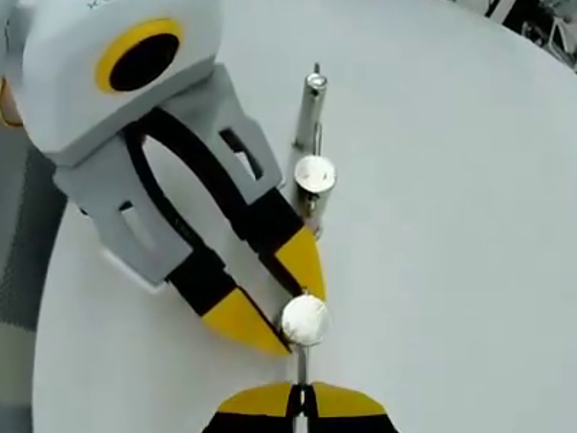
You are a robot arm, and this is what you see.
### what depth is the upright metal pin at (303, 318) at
0.109 m

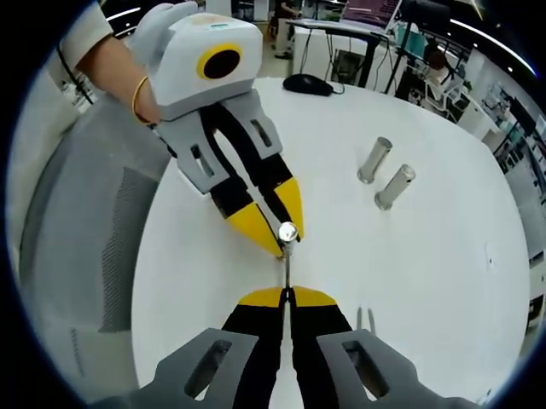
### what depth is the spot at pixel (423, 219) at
0.195 m

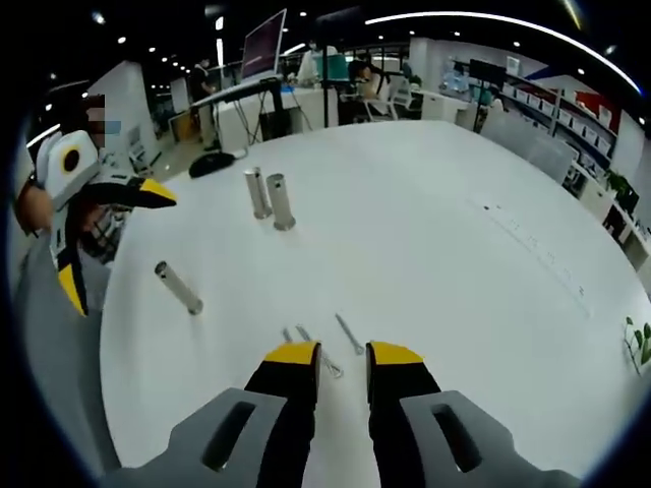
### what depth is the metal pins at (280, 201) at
0.221 m

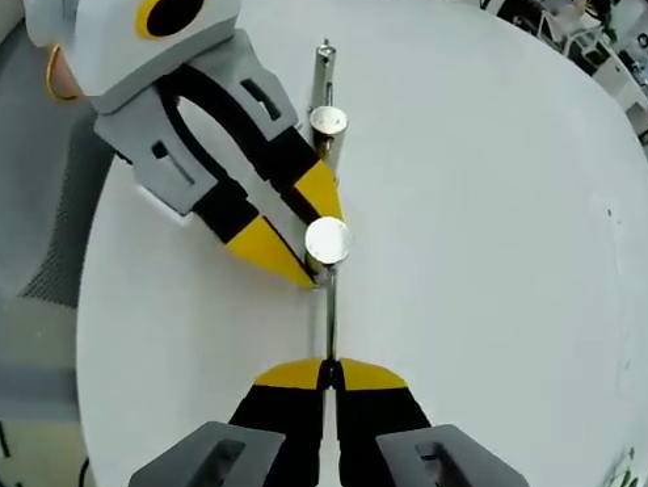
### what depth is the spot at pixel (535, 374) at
0.163 m

